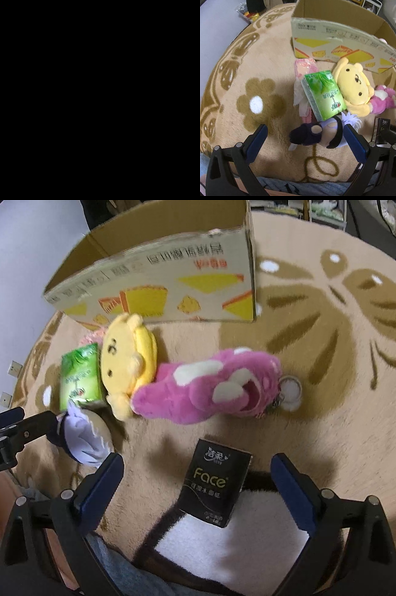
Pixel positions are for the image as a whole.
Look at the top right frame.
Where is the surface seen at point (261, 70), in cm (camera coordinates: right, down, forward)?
(-8.7, -6.3, 19.9)

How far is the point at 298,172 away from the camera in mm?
144

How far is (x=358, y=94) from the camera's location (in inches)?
5.18

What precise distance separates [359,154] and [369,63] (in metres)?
0.196

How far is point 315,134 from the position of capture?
109 millimetres

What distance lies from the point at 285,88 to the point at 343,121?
121 millimetres

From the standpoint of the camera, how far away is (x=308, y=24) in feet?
0.319

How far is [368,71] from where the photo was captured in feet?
0.606

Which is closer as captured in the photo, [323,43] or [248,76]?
[323,43]

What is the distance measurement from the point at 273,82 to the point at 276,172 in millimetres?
191

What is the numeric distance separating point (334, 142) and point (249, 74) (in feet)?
0.730

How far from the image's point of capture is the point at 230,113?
177mm

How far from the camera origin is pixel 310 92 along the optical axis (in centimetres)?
13.5

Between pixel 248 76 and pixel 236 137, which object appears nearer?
pixel 236 137

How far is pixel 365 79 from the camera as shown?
140mm

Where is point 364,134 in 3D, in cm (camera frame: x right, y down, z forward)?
(14.6, 8.2, 15.5)
